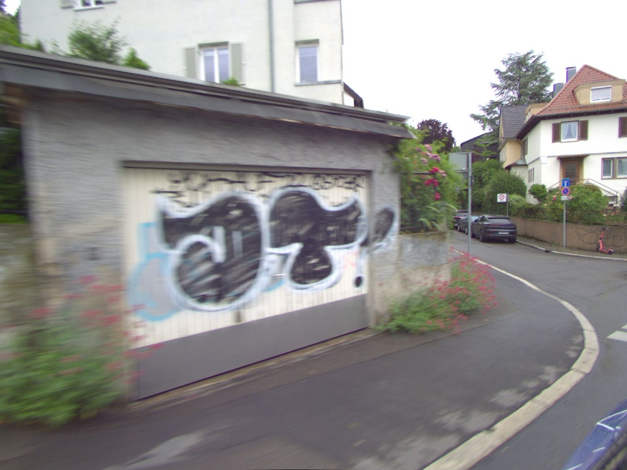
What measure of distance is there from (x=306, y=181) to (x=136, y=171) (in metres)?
2.08

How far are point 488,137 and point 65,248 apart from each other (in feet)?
151

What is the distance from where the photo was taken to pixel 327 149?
497 centimetres

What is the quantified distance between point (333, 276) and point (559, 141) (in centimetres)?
3141

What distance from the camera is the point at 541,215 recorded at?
24787 mm

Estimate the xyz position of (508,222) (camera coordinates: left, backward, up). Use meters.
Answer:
(-11.68, -23.93, 0.72)

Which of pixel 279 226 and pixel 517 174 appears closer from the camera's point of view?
pixel 279 226

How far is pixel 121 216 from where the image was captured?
11.1ft

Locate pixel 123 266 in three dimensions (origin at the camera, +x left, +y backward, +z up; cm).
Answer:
(171, -343, -27)

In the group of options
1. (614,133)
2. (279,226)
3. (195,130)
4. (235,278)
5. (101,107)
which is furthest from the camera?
(614,133)

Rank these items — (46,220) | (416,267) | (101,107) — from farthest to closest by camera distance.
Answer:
1. (416,267)
2. (101,107)
3. (46,220)

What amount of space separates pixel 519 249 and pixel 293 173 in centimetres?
1856

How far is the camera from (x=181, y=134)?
3.68 m

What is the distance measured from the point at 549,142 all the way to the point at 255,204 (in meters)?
32.2

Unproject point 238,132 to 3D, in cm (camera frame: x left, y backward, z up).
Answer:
(80, -409, 105)

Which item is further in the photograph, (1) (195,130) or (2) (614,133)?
(2) (614,133)

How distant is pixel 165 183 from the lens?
149 inches

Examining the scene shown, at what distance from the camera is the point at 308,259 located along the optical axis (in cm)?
492

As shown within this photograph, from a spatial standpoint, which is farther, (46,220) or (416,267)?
(416,267)

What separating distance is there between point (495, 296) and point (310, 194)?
4908 millimetres

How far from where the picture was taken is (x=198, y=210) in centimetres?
396

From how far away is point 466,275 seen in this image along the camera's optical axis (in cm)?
703

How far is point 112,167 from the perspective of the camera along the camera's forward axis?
3304 mm
